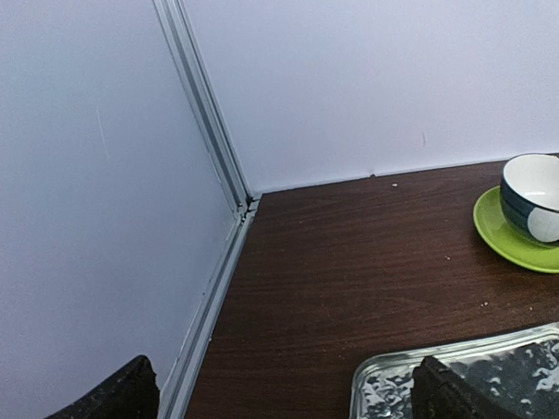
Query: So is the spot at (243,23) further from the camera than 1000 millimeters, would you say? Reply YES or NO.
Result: NO
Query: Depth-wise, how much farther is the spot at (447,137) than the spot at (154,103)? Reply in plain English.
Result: By about 87 millimeters.
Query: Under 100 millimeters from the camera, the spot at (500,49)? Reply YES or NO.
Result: NO
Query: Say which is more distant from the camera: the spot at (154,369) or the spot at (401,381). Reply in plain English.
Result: I think the spot at (154,369).
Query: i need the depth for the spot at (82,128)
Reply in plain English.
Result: 230 millimeters or so.
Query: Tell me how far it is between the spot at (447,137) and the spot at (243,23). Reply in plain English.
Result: Close to 353 millimeters.
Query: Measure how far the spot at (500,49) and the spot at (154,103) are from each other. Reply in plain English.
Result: About 489 millimeters apart.
